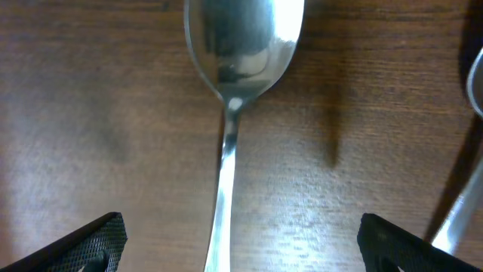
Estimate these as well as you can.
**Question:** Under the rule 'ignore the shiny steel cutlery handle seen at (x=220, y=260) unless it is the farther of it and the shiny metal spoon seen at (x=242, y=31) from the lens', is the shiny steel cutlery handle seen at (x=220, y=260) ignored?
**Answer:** no

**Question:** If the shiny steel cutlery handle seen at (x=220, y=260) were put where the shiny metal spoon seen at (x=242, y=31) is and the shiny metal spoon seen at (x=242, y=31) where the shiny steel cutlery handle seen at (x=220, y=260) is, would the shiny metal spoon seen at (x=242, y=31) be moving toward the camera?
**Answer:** no

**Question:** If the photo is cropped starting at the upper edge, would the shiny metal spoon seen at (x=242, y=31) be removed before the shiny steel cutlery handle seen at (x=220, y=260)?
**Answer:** yes

